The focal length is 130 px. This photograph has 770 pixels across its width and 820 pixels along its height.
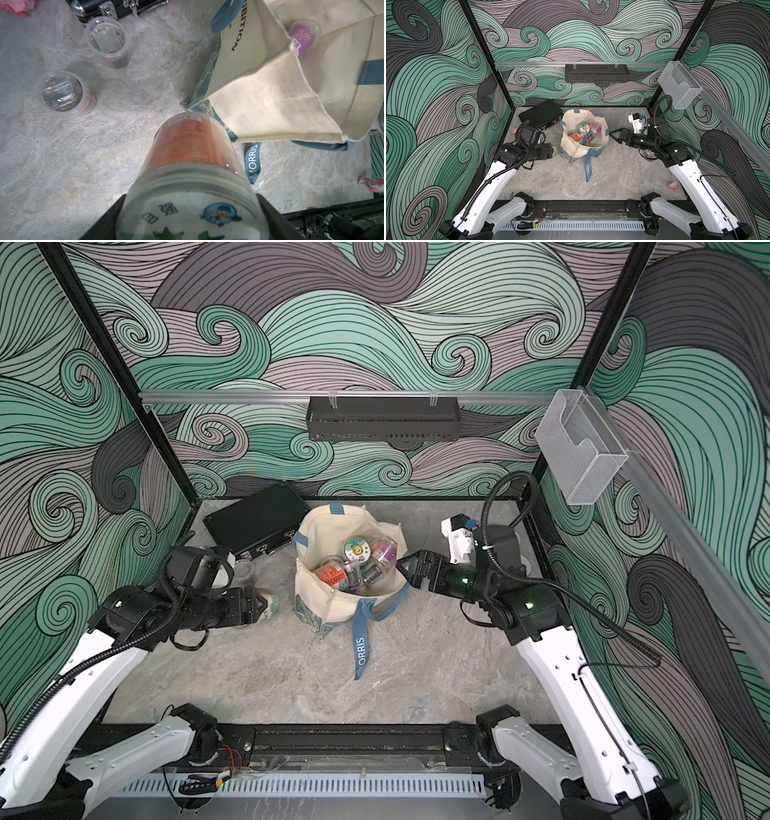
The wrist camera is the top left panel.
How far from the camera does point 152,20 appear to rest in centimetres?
32.0

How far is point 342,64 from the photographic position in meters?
0.272

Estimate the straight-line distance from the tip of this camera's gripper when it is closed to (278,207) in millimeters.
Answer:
428

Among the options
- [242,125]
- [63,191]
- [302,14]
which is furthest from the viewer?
[302,14]

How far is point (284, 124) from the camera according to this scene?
0.190m

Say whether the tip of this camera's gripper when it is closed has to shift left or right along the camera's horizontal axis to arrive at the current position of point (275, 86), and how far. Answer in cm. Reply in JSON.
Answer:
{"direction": "right", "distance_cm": 10.1}

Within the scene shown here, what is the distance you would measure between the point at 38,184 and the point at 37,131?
0.093 metres

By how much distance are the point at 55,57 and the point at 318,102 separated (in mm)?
434

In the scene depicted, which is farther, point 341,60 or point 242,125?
point 341,60

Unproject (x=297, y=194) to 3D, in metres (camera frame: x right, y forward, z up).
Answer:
(0.327, 0.405, -0.205)

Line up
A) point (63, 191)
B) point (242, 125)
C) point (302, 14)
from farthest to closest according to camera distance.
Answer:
point (302, 14), point (63, 191), point (242, 125)

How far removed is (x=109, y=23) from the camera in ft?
0.781

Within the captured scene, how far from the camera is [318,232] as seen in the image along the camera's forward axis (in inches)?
15.55

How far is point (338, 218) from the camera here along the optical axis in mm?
408

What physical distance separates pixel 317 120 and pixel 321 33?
26.5cm

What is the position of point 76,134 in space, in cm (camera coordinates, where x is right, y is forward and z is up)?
(-23.1, 27.3, -2.4)

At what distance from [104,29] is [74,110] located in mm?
143

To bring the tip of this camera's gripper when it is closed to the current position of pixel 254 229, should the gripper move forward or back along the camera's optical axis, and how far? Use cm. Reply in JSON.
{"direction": "back", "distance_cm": 2.6}

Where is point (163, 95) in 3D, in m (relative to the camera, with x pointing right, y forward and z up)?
(-0.062, 0.318, 0.058)

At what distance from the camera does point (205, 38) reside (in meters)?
0.352

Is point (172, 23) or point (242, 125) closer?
point (242, 125)

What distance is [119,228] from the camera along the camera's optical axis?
68mm

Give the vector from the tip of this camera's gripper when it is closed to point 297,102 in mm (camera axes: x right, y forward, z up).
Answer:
(123, 58, 72)

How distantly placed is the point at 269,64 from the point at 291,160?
385 millimetres

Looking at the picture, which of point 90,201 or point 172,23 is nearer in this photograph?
point 90,201

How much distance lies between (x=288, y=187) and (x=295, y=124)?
0.323 m

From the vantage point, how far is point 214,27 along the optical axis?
20.5 cm
